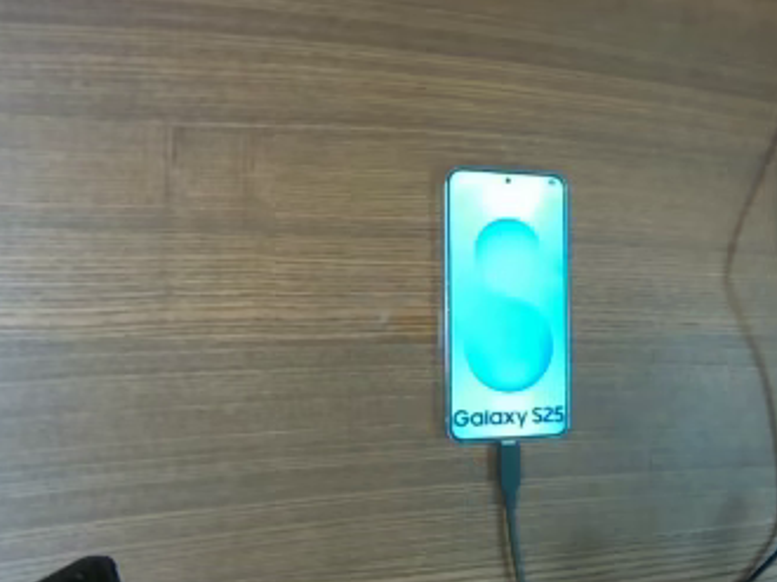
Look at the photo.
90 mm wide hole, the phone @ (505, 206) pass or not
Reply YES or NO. YES.
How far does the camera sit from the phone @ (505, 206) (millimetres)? 419 mm.
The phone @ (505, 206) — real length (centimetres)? 14.5 cm.
